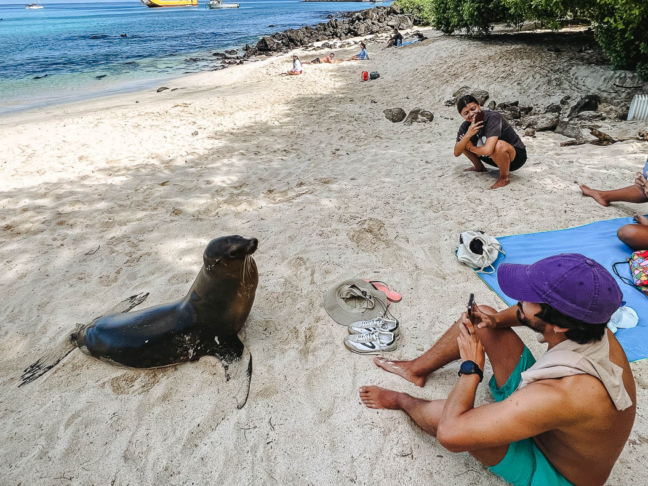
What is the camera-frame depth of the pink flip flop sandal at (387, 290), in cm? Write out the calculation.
Edge pixels: (367, 278), (398, 301)
True size parallel to the image plane ≈ 38.7 cm
Size in pixels = √((398 - 367)² + (301 - 278)²) = 39 px
Focal length ≈ 370 px
Distance = focal length · true size / size in pixels = 370 · 38.7 / 39 = 367.2 cm
